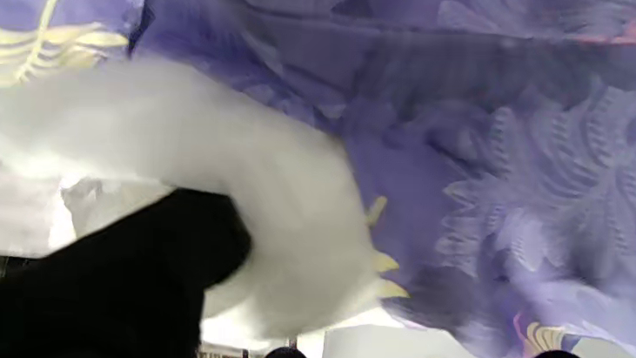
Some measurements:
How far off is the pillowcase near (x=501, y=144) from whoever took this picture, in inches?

About 4.8 inches.

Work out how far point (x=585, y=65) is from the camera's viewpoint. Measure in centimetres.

The camera is 12.0 centimetres from point (x=585, y=65).

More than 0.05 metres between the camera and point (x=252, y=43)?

yes

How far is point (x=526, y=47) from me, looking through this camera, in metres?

Depth: 0.120 metres.

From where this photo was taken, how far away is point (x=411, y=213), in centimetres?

Approximately 12.1 centimetres.

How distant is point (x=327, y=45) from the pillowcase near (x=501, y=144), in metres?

My estimate is 0.049 metres.

